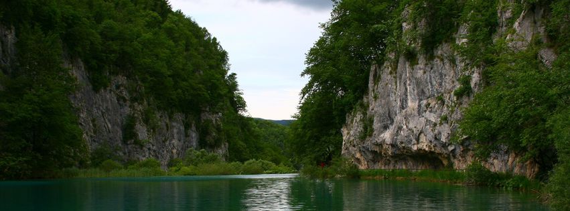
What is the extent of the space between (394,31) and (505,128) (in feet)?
82.3

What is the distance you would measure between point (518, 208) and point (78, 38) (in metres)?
64.6

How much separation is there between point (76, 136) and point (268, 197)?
38190 mm

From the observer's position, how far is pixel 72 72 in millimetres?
73062

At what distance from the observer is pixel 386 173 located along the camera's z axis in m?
49.3

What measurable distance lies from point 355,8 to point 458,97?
857 inches

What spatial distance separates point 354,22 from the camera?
58.3m

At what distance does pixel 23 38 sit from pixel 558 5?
48.0 metres

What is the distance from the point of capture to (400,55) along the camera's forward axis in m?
50.9

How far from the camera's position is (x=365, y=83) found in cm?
6109

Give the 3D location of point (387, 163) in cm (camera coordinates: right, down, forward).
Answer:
(864, 486, 5300)

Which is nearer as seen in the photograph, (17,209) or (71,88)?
(17,209)

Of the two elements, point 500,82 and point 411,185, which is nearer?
point 500,82

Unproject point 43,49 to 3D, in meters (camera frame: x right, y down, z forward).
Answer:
(-22.40, -5.16, 58.41)

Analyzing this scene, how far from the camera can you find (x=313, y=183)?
4234 centimetres

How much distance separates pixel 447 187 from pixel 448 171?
22.5 ft

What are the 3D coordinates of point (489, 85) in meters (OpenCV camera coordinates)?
(11.45, -1.13, 35.25)

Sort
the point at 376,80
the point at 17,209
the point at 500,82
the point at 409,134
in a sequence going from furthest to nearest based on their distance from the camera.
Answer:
the point at 376,80
the point at 409,134
the point at 500,82
the point at 17,209

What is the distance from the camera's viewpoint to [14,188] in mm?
34750

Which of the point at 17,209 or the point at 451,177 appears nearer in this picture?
the point at 17,209

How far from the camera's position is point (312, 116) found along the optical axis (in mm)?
65562

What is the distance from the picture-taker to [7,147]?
51844mm

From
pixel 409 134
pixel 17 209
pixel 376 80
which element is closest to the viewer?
pixel 17 209
